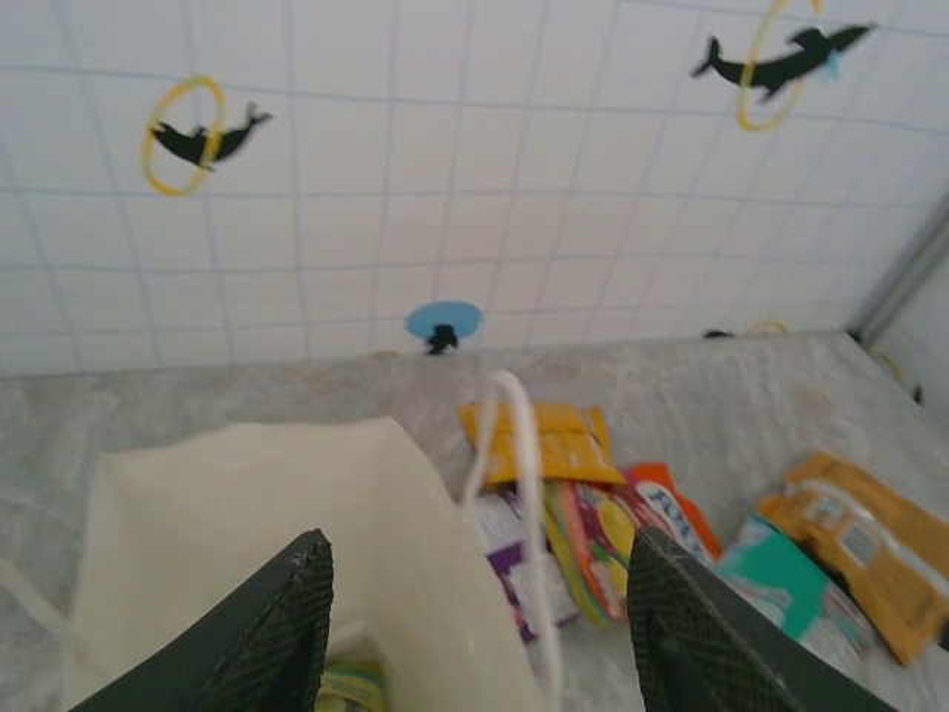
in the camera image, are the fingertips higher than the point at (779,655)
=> yes
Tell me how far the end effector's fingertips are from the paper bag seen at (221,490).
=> 195 mm
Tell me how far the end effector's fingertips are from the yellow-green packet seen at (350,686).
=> 348 mm
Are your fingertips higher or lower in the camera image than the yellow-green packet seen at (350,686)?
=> higher
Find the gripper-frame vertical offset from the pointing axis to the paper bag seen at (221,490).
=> down 95 mm
